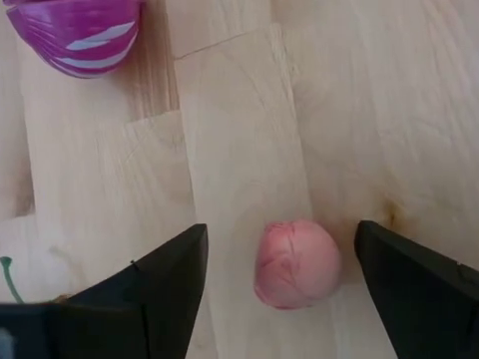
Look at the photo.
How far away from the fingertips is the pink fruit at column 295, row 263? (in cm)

1.4 centimeters

